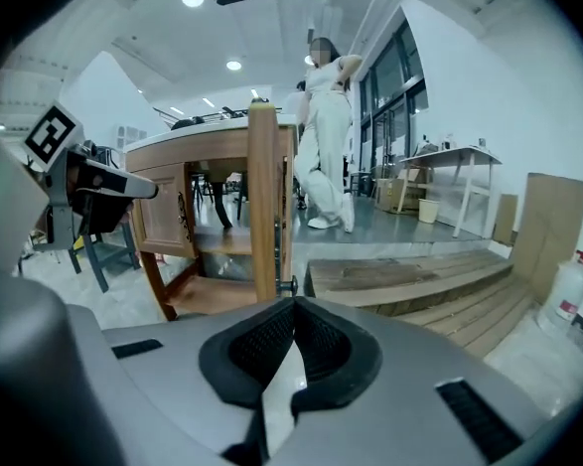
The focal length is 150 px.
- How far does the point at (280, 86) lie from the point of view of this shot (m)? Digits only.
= 4.42
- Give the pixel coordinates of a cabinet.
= (165, 216)
